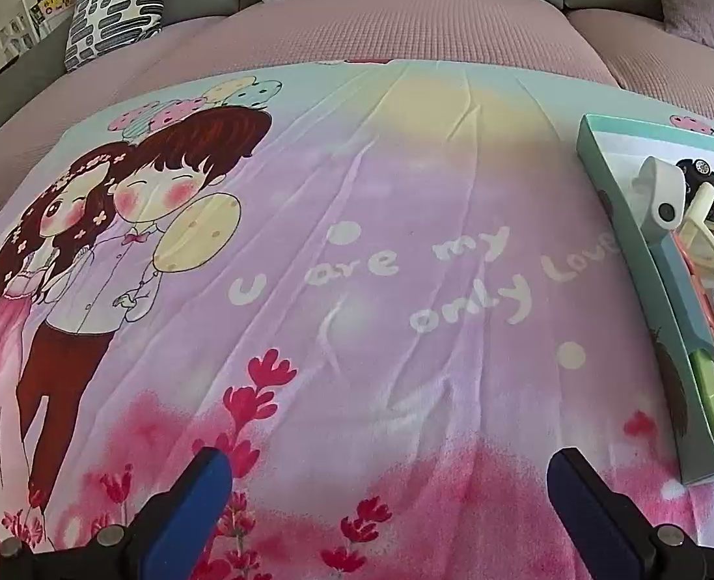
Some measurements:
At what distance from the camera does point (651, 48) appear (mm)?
About 410 mm
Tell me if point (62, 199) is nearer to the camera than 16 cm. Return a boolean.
False
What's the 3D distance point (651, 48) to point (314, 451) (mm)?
About 699 mm
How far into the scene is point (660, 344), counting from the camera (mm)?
About 143 mm
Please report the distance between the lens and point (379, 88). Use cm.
About 31.5 cm
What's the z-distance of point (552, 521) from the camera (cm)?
About 11.8 cm
